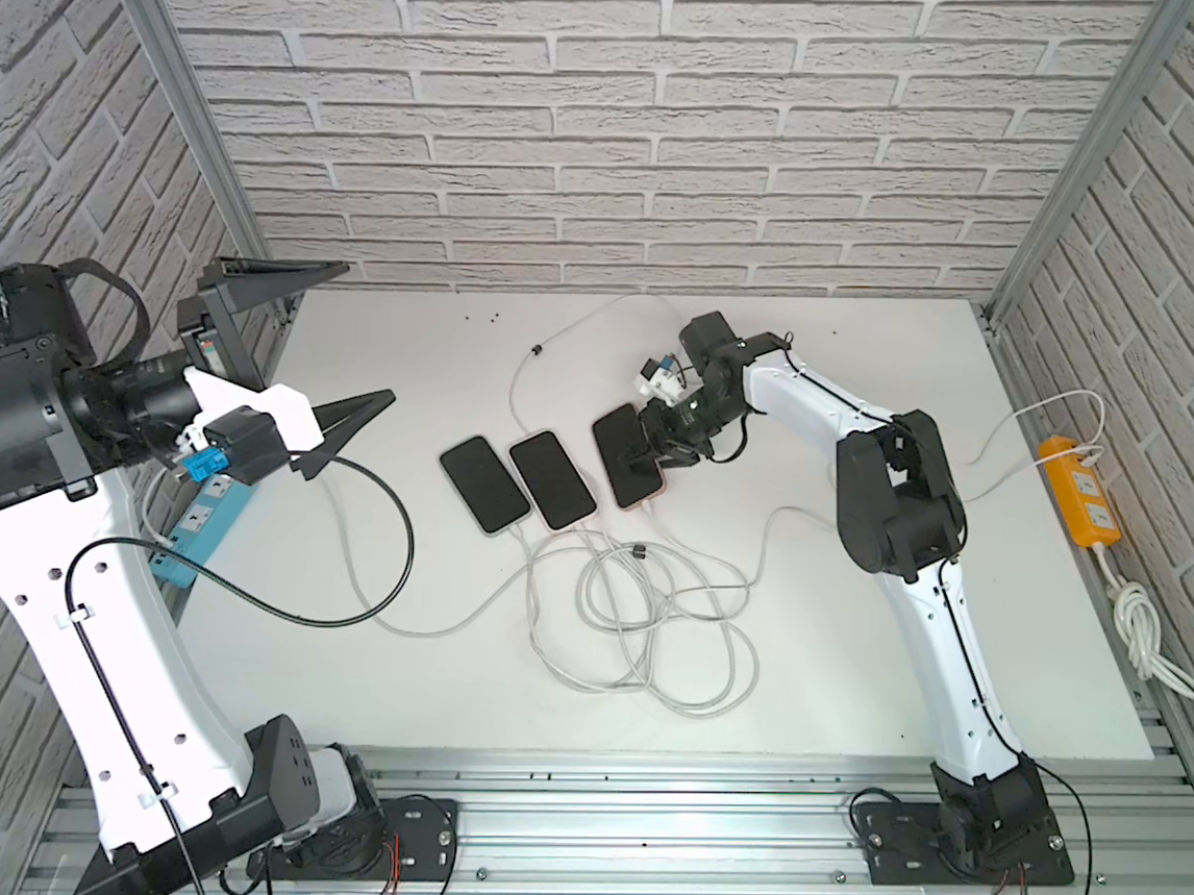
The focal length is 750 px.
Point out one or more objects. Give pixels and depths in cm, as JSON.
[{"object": "phone with pink case", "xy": [546, 470], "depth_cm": 101.8}, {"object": "long white charging cable", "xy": [674, 626], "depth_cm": 88.8}]
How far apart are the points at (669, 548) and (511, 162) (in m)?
0.570
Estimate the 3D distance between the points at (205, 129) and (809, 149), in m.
0.809
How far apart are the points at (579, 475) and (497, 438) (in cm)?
13.5
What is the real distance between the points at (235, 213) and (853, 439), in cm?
91.7
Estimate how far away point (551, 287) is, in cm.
124.1
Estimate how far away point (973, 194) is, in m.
1.104
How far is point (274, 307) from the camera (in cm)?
123.9
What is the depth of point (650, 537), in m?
0.969
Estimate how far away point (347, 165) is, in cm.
106.3
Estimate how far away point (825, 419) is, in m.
0.705
